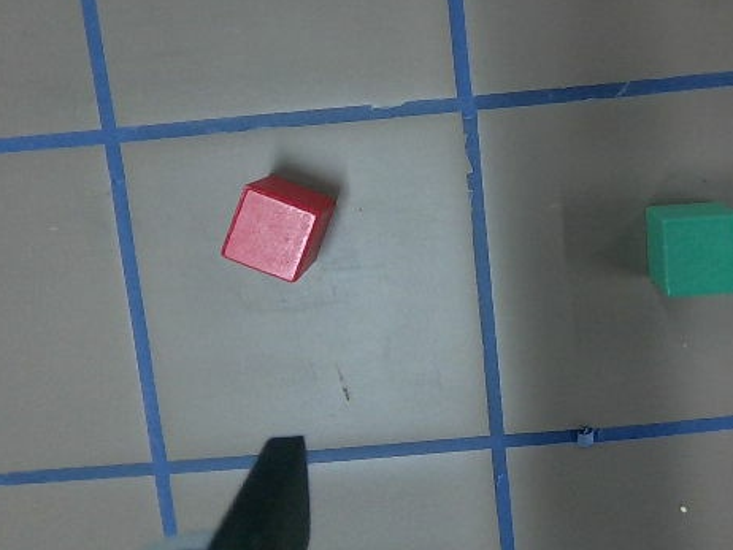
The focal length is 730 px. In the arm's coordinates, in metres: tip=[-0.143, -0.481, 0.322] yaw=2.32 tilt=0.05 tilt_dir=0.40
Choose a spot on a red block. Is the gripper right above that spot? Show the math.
Red block: pixel (280, 221)
Spot straight below the gripper: (496, 197)
Offset right in the image ≈ -0.130 m
Offset up in the image ≈ -0.006 m
Image right, in the arm's axes = (cos(yaw), sin(yaw)) = (cos(2.32), sin(2.32)) = (-0.681, 0.732)
Image up, in the arm's axes = (-sin(yaw), cos(yaw)) = (-0.732, -0.681)
Move = offset right * image right + offset up * image up = -0.130 * (-0.681, 0.732) + (-0.006) * (-0.732, -0.681) = (0.093, -0.091) m
New position = tip + move = (-0.143, -0.481) + (0.093, -0.091) = (-0.050, -0.572) m
Length of the move = sqrt(0.093^2 + (-0.091)^2) = 0.130 m
Lined up (within 0.02 m)? 0.130 >= 0.02, so no
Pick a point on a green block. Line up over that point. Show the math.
Green block: pixel (695, 238)
Spot straight below the gripper: (496, 197)
Offset right in the image ≈ 0.119 m
Offset up in the image ≈ -0.018 m
Image right, in the arm's axes = (cos(yaw), sin(yaw)) = (cos(2.32), sin(2.32)) = (-0.681, 0.732)
Image up, in the arm's axes = (-sin(yaw), cos(yaw)) = (-0.732, -0.681)
Move = offset right * image right + offset up * image up = 0.119 * (-0.681, 0.732) + (-0.018) * (-0.732, -0.681) = (-0.068, 0.099) m
New position = tip + move = (-0.143, -0.481) + (-0.068, 0.099) = (-0.211, -0.382) m
Length of the move = sqrt((-0.068)^2 + 0.099^2) = 0.120 m
Lined up before the move (within 0.02 m)? 0.120 >= 0.02, so no
